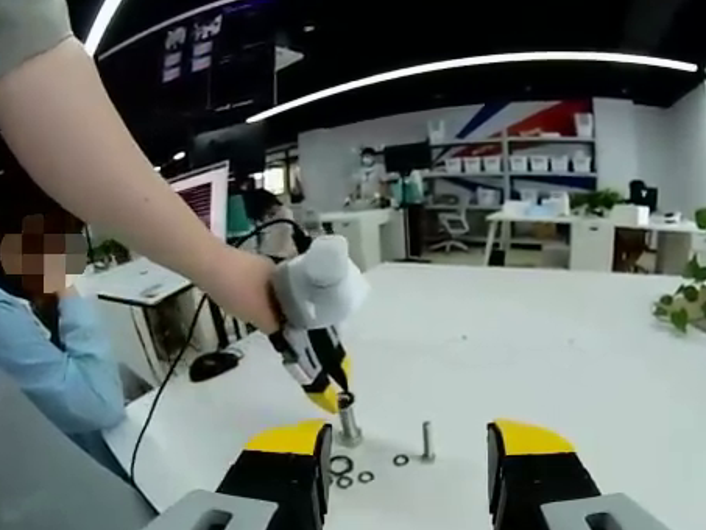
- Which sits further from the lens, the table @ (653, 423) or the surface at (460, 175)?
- The surface at (460, 175).
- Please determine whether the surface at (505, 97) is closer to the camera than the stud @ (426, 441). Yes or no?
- No.
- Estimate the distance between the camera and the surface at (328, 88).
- 4469 millimeters.
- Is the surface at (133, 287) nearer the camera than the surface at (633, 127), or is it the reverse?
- The surface at (133, 287).
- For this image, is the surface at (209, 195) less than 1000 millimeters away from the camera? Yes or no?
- Yes.
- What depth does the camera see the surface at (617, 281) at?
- 826 millimeters.
